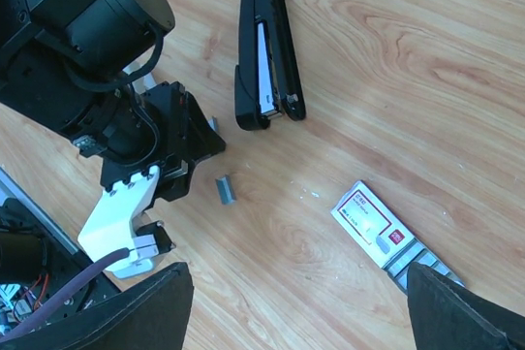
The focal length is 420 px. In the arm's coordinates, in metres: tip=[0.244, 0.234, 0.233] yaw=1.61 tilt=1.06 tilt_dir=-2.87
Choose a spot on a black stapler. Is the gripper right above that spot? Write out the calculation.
Black stapler: at (267, 78)
Spot straight below the gripper: (395, 276)
Gap right in the picture: about -0.108 m
Gap up in the picture: about 0.185 m
Picture right, in the arm's axes = (cos(yaw), sin(yaw)) = (cos(1.61), sin(1.61)) = (-0.039, 0.999)
Picture up, in the arm's axes = (-sin(yaw), cos(yaw)) = (-0.999, -0.039)
Move = gap right * picture right + gap up * picture up = -0.108 * (-0.039, 0.999) + 0.185 * (-0.999, -0.039) = (-0.181, -0.115) m
Goal = tip + move = (0.244, 0.234) + (-0.181, -0.115) = (0.063, 0.119) m
Distance to move = sqrt((-0.181)^2 + (-0.115)^2) = 0.214 m
Lined up (within 0.02 m)? 0.214 >= 0.02, so no
